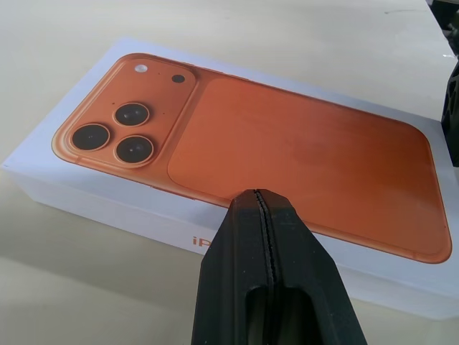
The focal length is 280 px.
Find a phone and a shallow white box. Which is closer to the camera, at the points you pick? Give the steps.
Phone: pixel (193, 132), depth ≈ 12.0 cm
Shallow white box: pixel (399, 283), depth ≈ 9.0 cm
Depths: 9.0 < 12.0
Closer to the camera: shallow white box
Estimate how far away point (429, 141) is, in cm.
13.2
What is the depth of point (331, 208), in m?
0.102
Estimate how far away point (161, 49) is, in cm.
15.4
